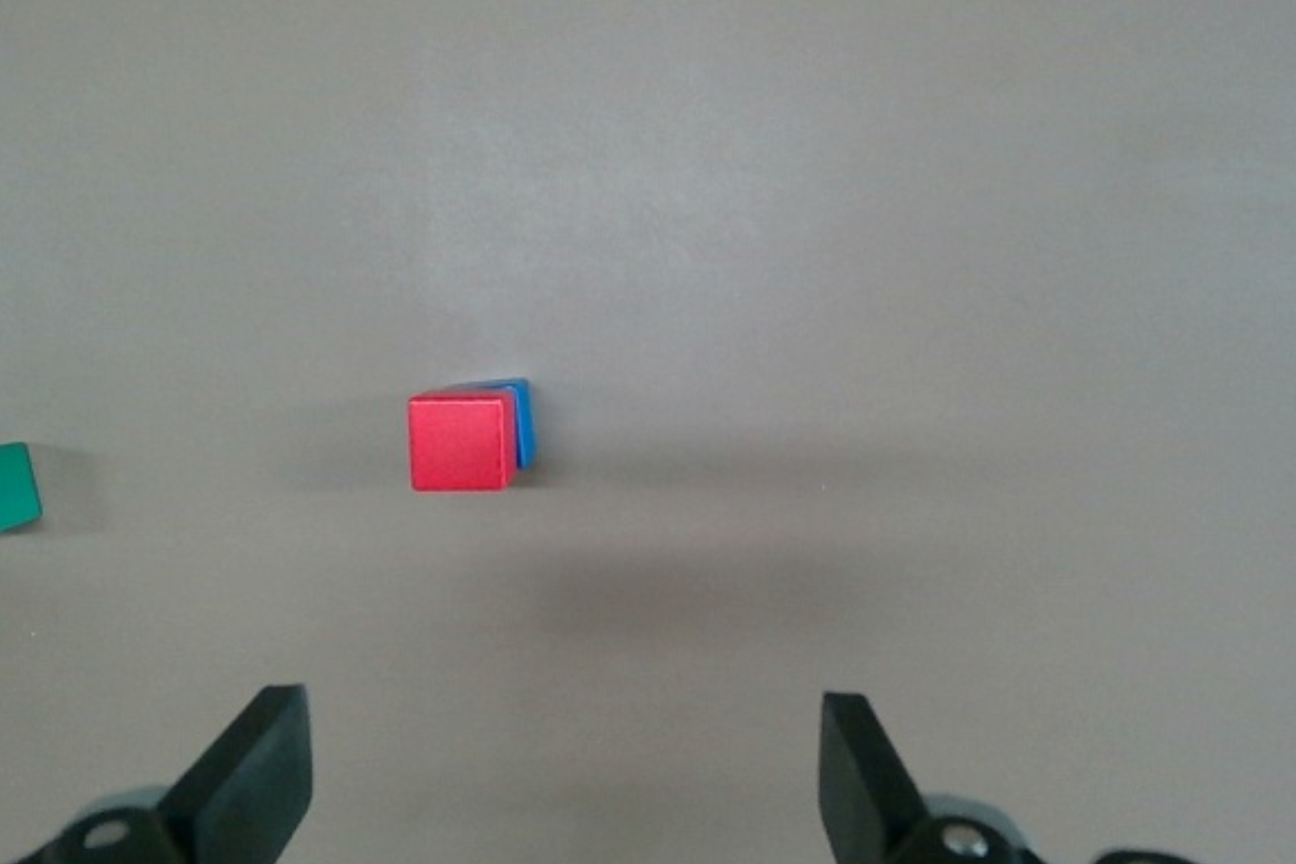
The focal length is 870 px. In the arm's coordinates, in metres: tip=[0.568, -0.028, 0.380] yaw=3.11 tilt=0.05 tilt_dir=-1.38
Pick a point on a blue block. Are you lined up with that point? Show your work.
Blue block: at (526, 418)
Going straight down, the gripper lands at: (614, 447)
Offset right in the picture ≈ -0.052 m
Offset up in the picture ≈ 0.021 m
Picture right, in the arm's axes = (cos(yaw), sin(yaw)) = (cos(3.11), sin(3.11)) = (-1.000, 0.032)
Picture up, in the arm's axes = (-sin(yaw), cos(yaw)) = (-0.032, -1.000)
Move = offset right × picture right + offset up × picture up = -0.052 × (-1.000, 0.032) + 0.021 × (-0.032, -1.000) = (0.051, -0.023) m
New position = tip + move = (0.568, -0.028) + (0.051, -0.023) = (0.619, -0.051) m
Distance to move = √(0.051² + (-0.023)²) = 0.056 m
Lined up (within 0.02 m)? 0.056 ≥ 0.02, so no
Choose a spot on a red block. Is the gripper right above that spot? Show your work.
Red block: at (461, 429)
Going straight down, the gripper lands at: (614, 447)
Offset right in the picture ≈ -0.076 m
Offset up in the picture ≈ 0.024 m
Picture right, in the arm's axes = (cos(yaw), sin(yaw)) = (cos(3.11), sin(3.11)) = (-1.000, 0.032)
Picture up, in the arm's axes = (-sin(yaw), cos(yaw)) = (-0.032, -1.000)
Move = offset right × picture right + offset up × picture up = -0.076 × (-1.000, 0.032) + 0.024 × (-0.032, -1.000) = (0.075, -0.026) m
New position = tip + move = (0.568, -0.028) + (0.075, -0.026) = (0.643, -0.054) m
Distance to move = √(0.075² + (-0.026)²) = 0.079 m
Lined up (within 0.02 m)? 0.079 ≥ 0.02, so no
